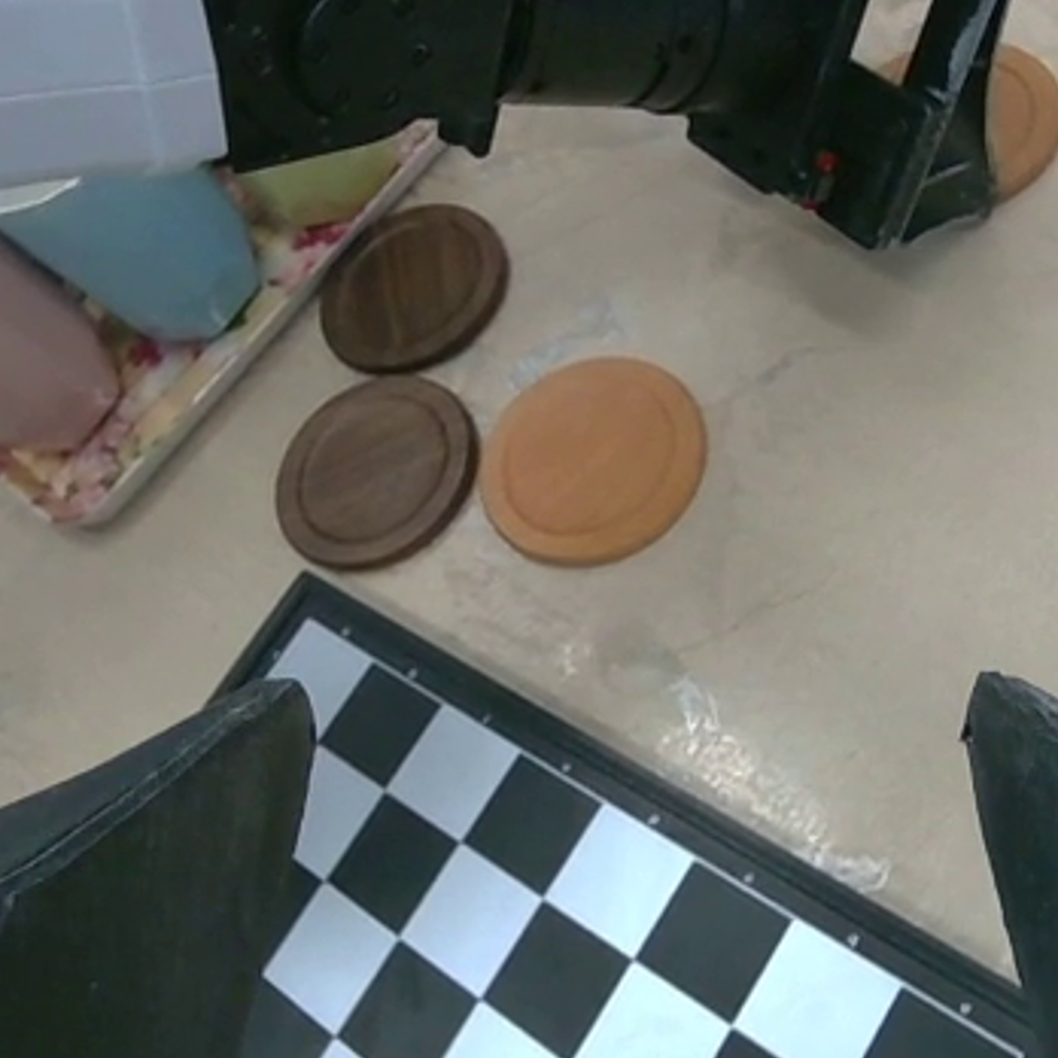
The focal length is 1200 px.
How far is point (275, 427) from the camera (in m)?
0.524
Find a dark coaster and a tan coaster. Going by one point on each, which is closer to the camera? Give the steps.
Dark coaster: pixel (421, 284), depth ≈ 52.8 cm
Tan coaster: pixel (597, 457), depth ≈ 46.1 cm
Compare the depths: 46.1 < 52.8
Answer: tan coaster
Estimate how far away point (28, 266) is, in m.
0.494
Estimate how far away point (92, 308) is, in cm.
56.2
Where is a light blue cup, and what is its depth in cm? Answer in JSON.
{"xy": [156, 250], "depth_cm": 49.4}
